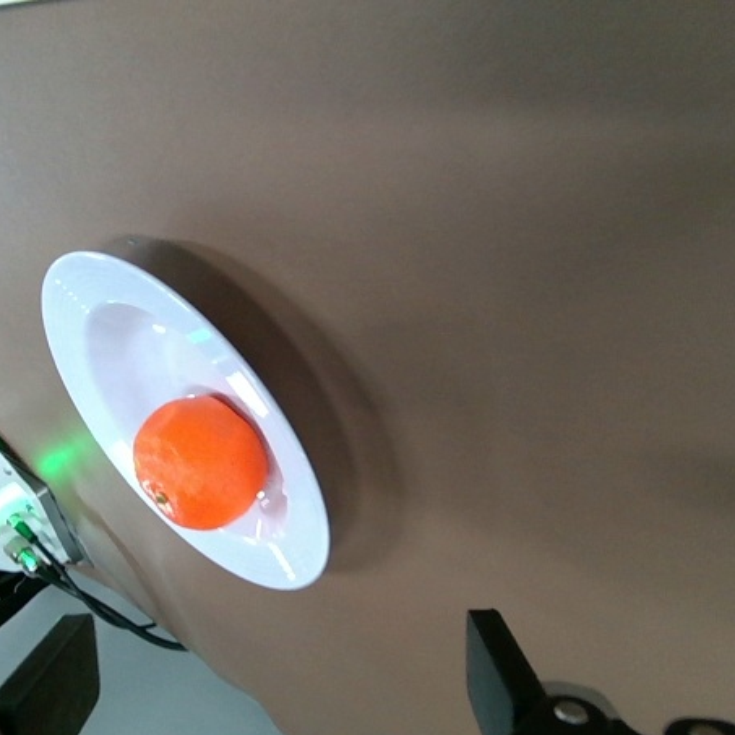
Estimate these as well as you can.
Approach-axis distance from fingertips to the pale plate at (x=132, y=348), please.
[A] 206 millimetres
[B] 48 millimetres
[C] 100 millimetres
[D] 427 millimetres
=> A
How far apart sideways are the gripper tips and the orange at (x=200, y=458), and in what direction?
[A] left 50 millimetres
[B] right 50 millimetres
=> A
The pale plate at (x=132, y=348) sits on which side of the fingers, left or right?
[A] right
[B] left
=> B
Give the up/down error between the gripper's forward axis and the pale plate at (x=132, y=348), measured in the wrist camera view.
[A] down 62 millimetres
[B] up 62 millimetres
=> B
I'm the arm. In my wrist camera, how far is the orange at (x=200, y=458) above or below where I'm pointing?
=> up 9 millimetres
